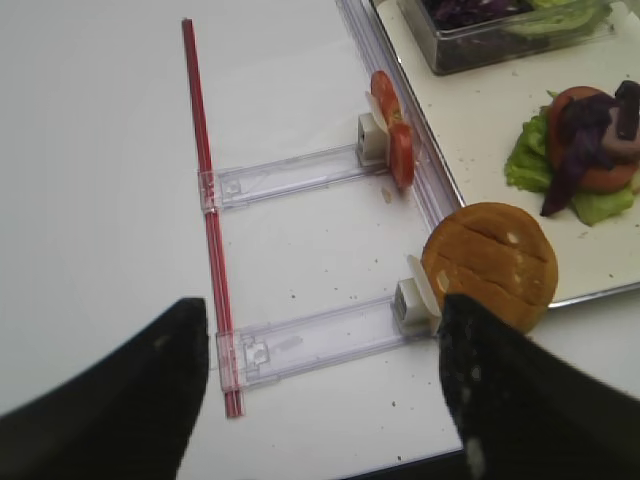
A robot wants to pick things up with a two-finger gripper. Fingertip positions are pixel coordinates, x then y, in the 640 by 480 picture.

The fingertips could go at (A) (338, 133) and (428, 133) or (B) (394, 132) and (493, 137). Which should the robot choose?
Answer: A

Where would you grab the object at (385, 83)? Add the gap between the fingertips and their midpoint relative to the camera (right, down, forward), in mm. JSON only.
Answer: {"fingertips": [[355, 152], [417, 126]], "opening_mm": 53, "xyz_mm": [50, -59, 374]}

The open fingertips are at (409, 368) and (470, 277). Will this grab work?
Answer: No

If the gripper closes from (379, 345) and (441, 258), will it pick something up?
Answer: Yes

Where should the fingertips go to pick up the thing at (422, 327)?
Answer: [[380, 308], [444, 295]]

